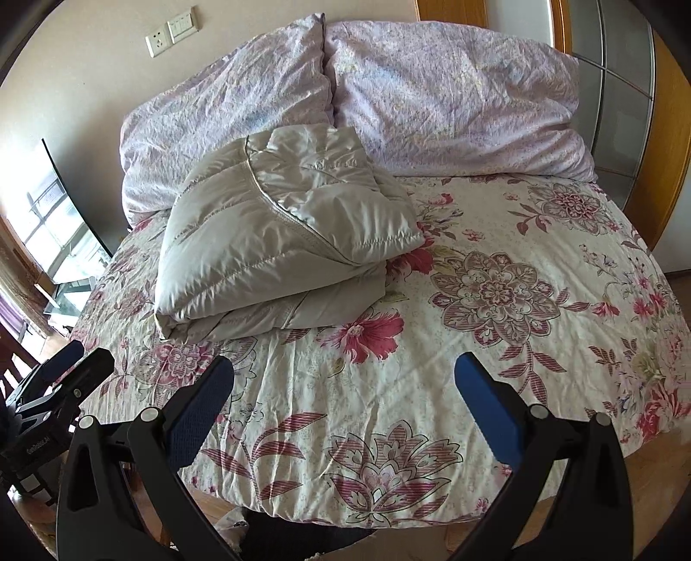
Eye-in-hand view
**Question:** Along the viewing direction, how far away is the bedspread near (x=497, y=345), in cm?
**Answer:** Approximately 20.7 centimeters.

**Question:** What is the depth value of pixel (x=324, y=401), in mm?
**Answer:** Close to 205 millimeters.

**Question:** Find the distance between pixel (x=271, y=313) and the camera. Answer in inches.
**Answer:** That's 9.4 inches.

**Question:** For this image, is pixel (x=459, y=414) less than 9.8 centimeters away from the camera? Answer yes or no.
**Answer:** No.

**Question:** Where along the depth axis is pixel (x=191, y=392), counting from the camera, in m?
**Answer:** Roughly 0.079 meters.

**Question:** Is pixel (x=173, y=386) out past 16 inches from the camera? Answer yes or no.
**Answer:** No.

